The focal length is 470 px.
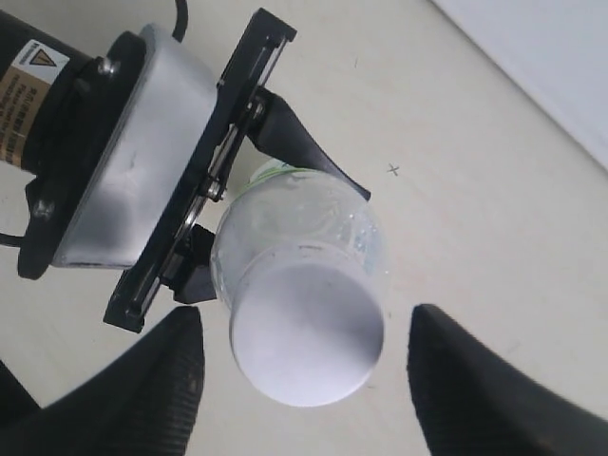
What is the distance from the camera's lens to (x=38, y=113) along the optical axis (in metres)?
0.18

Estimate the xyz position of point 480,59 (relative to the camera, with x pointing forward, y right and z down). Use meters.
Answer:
(0.339, 0.127, -0.108)

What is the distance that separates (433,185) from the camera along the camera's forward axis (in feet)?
1.12

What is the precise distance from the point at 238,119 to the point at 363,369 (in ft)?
0.42

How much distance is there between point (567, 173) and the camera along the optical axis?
0.33m

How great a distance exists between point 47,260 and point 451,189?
0.900ft

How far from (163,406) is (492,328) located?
29.9cm

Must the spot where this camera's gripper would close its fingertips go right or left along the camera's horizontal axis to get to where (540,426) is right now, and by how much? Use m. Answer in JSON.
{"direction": "right", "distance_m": 0.032}

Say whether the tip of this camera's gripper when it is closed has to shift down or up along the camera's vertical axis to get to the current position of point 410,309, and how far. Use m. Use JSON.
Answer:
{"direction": "down", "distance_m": 0.039}

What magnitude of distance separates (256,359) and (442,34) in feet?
0.98

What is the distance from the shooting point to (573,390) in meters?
0.33

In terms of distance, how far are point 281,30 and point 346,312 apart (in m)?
0.14

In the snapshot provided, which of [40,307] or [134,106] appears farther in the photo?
[40,307]

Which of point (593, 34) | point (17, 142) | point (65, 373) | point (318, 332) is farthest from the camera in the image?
point (65, 373)

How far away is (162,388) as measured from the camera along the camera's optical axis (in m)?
0.09

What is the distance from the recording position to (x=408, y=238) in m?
0.34

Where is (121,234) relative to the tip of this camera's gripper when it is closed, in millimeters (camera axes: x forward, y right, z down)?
(20, -56, -26)

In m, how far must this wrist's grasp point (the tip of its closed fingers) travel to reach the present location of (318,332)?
0.005

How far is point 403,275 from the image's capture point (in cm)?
34.2

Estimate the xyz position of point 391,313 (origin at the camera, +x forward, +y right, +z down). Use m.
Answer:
(0.342, 0.065, 0.076)

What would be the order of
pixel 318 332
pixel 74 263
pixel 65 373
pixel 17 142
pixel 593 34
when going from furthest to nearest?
pixel 65 373
pixel 593 34
pixel 17 142
pixel 74 263
pixel 318 332

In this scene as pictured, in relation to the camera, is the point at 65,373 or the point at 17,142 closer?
the point at 17,142

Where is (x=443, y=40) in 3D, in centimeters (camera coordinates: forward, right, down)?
(34.1, 10.1, -12.2)

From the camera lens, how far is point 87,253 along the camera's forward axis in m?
0.14

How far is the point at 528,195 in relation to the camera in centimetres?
33.6

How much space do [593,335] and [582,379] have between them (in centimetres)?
3.2

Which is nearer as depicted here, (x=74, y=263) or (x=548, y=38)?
(x=74, y=263)
